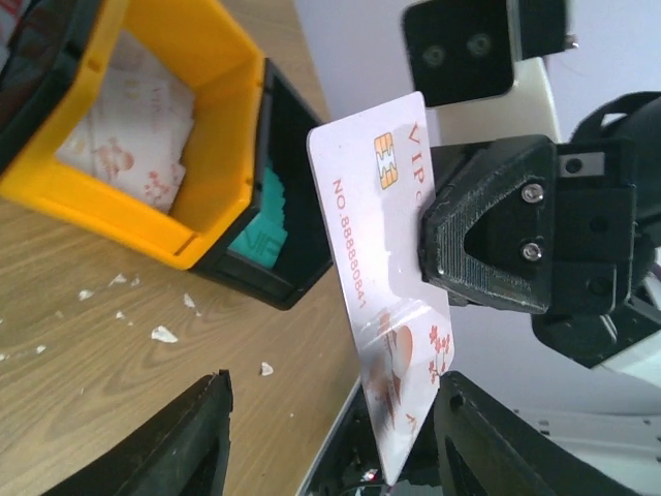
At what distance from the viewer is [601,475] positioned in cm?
5.3

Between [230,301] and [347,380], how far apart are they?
229mm

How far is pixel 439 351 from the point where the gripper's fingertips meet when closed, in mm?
41

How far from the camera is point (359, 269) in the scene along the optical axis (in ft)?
0.29

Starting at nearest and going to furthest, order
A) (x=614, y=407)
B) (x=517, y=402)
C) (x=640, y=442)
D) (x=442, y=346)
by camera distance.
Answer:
(x=442, y=346) → (x=640, y=442) → (x=614, y=407) → (x=517, y=402)

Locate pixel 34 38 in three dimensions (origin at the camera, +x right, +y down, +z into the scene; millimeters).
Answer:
(-145, -105, 198)

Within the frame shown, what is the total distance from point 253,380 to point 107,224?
19.6 centimetres

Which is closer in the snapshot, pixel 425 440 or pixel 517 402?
pixel 425 440

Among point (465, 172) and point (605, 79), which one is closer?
point (465, 172)

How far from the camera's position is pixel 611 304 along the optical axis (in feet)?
0.48

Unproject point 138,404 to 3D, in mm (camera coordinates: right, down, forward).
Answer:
(-124, 99, 263)

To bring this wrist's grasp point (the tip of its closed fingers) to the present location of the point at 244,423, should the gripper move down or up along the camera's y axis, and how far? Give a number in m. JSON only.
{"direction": "down", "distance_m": 0.111}

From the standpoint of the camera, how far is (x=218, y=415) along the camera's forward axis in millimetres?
92

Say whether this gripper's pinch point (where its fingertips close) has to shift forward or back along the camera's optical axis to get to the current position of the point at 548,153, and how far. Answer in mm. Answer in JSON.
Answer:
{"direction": "forward", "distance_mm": 45}

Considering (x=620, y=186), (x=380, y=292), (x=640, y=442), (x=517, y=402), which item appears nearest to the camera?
(x=380, y=292)

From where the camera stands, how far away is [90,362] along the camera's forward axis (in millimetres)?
240

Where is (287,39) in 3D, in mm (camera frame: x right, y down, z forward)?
(-55, -282, 535)

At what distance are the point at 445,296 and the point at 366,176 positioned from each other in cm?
5.4

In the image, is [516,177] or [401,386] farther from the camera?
[516,177]

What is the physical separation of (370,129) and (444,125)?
4.09 inches

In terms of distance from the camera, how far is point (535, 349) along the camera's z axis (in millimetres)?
681

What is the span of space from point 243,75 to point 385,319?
282 mm

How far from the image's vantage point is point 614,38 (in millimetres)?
495

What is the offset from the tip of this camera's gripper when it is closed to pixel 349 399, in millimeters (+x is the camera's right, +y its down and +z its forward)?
(25, 153, 420)

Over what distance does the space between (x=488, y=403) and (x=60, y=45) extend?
0.710 feet

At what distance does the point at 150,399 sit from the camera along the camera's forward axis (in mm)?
271

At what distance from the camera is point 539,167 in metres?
0.14
